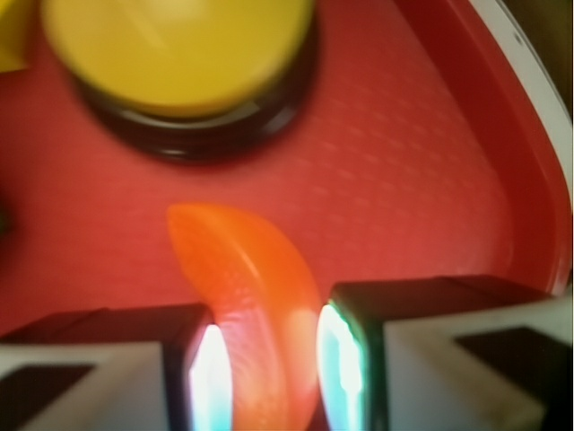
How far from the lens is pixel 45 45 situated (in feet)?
0.325

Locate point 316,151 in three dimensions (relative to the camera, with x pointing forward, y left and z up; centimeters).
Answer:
(10.7, -1.6, 2.5)

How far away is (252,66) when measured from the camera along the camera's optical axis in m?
0.075

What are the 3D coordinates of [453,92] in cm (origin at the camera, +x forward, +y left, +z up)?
(11.1, -7.1, 5.0)

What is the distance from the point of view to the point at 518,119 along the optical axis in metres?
0.098

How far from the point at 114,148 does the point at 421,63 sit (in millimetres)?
119

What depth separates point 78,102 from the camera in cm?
10.0

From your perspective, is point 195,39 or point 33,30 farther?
point 33,30

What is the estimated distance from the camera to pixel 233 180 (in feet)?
0.343

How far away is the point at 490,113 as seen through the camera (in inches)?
4.12

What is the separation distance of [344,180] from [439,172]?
38mm

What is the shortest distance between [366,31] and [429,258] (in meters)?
0.089

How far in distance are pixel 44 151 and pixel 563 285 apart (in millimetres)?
196

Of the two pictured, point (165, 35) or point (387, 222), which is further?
point (387, 222)

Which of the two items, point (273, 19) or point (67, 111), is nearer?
point (273, 19)

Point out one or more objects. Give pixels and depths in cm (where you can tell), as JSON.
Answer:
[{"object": "red tray", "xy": [404, 179], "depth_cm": 11.0}, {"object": "yellow button", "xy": [175, 39], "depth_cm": 7.0}, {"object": "orange crescent", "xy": [251, 296]}]

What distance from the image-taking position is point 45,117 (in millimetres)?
99

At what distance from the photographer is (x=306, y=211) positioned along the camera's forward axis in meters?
0.107
